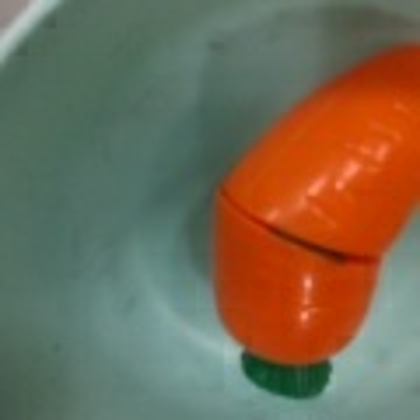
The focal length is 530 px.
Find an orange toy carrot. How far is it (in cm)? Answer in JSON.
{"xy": [306, 222], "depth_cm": 9.1}
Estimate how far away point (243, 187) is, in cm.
9.6
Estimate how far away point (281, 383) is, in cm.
11.5
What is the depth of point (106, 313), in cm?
12.5
